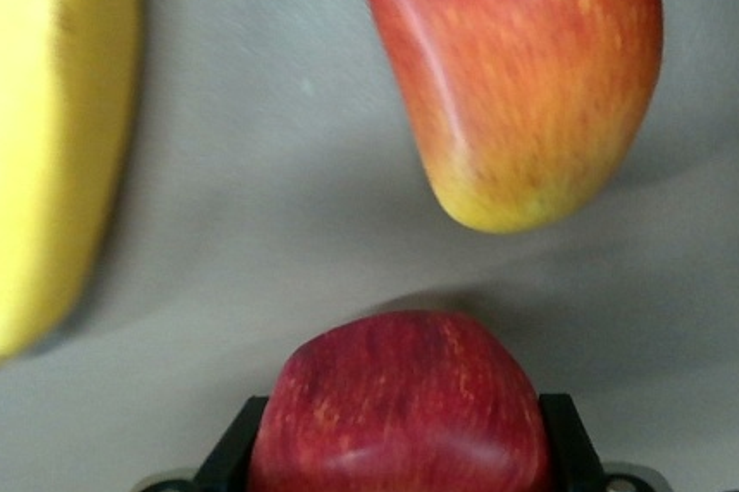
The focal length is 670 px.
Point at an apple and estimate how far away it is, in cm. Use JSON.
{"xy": [400, 467], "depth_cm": 12.9}
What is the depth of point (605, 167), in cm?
14.4
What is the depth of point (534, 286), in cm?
18.9
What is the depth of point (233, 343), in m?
0.195
